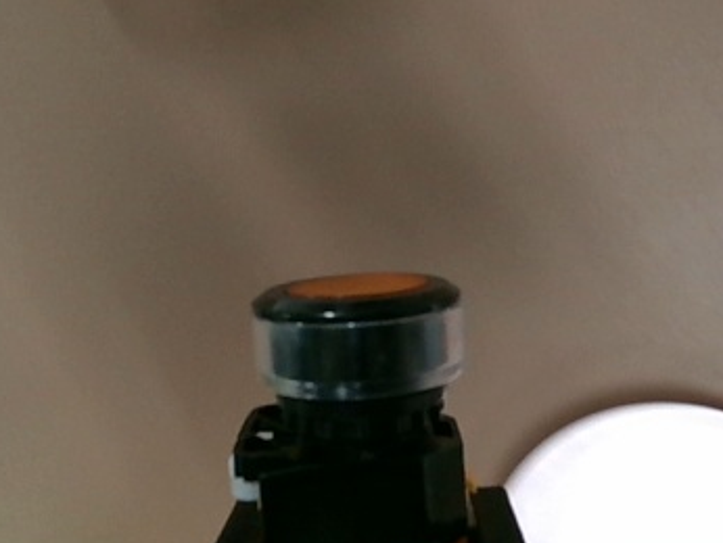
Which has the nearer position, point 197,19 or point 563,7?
point 563,7

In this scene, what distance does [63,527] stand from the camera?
19.89 inches

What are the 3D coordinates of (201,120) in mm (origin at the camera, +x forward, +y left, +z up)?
(450, 87, 84)

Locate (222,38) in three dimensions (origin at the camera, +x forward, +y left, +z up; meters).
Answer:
(0.442, 0.075, 0.127)

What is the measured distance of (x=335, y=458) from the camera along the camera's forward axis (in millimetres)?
129

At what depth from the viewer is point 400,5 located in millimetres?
411

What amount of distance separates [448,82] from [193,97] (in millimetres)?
143

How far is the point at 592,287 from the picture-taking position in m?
0.397

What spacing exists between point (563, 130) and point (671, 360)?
0.412 ft

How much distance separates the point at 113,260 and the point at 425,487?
1.251 feet

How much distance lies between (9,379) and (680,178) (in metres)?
0.401

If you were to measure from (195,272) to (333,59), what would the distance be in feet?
0.463

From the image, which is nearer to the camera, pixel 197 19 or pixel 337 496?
pixel 337 496

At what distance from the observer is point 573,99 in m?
0.390

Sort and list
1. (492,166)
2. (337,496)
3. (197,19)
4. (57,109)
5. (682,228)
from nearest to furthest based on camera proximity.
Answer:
1. (337,496)
2. (682,228)
3. (492,166)
4. (197,19)
5. (57,109)

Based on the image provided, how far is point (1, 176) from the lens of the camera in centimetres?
49.2

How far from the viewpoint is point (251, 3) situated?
43.5 cm

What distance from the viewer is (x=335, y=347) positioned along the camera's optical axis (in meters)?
0.126

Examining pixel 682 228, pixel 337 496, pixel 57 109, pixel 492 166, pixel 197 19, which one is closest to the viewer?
pixel 337 496

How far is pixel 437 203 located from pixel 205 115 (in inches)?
5.46

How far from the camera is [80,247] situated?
0.481m

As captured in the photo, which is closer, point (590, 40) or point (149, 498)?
point (590, 40)

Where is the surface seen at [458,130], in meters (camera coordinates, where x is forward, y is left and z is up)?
(0.409, -0.050, 0.072)
